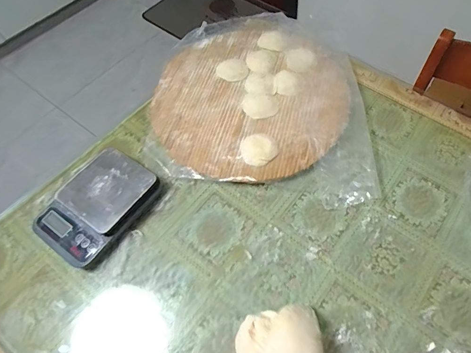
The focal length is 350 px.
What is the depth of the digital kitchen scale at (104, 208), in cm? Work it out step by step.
Opposite edges: (138, 162), (55, 252)
Physical span ~ 20.8 cm
Span in the image = sqrt((138 - 55)**2 + (252 - 162)**2) = 122 px
Depth = focal length * physical span / span in the image = 350 * 20.8 / 122 = 59.7 cm
